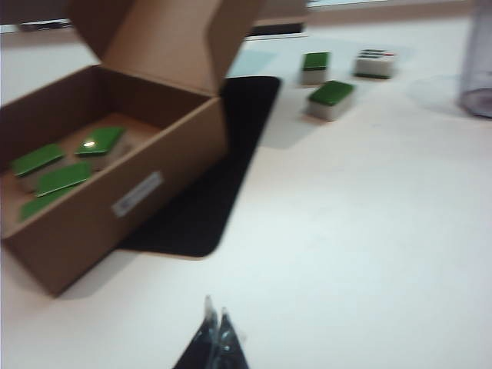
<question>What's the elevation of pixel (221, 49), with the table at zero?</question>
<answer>3.9 in</answer>
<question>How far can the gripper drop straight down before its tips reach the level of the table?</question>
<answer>4.4 in</answer>
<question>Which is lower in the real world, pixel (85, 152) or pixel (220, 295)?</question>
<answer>pixel (220, 295)</answer>
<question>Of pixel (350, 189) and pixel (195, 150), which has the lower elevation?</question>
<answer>pixel (350, 189)</answer>
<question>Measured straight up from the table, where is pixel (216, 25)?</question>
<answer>4.7 in</answer>
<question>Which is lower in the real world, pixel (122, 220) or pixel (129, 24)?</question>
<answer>pixel (122, 220)</answer>
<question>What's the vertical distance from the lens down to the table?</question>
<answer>7.9 in</answer>
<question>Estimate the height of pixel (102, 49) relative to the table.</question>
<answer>2.9 in</answer>
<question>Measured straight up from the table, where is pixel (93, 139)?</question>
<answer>1.1 in</answer>
